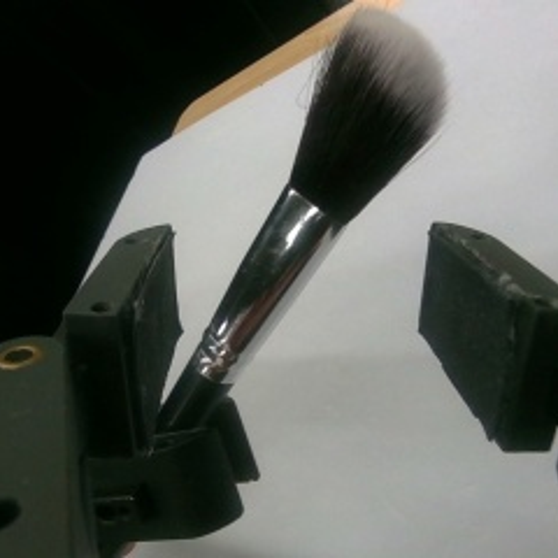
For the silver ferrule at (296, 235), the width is 1.3 cm.
